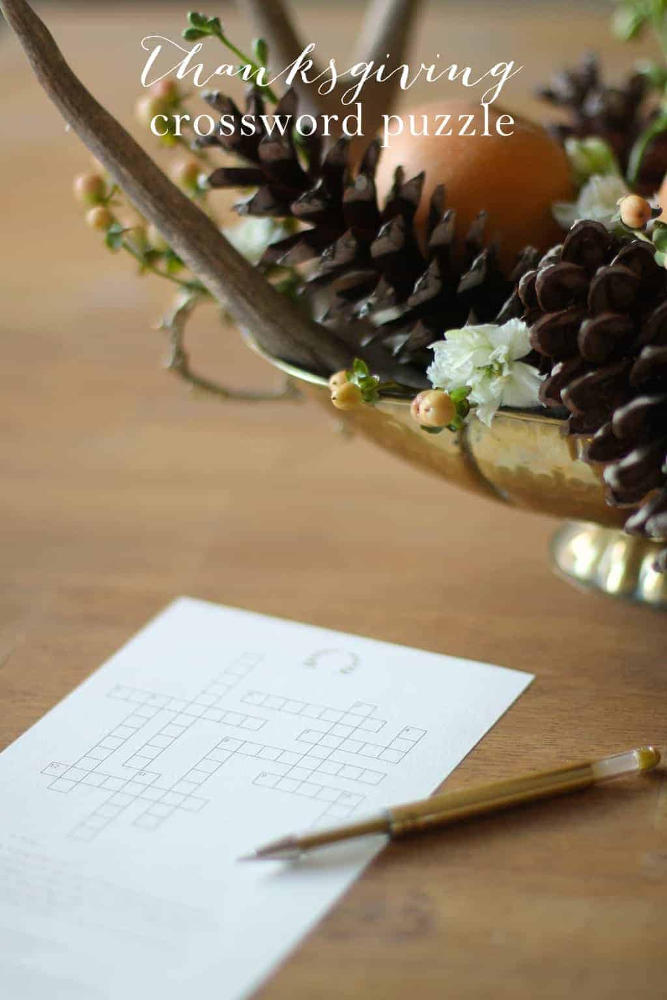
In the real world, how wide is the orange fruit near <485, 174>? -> I'd say 7.7 centimetres.
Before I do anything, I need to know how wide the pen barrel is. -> 0.9 centimetres
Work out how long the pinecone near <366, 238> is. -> About 14.6 centimetres, I think.
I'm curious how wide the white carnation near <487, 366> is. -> 4.2 centimetres or so.
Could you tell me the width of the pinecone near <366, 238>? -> 6.6 centimetres, roughly.
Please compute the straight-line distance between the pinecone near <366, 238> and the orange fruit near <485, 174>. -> I'd say 5.8 centimetres.
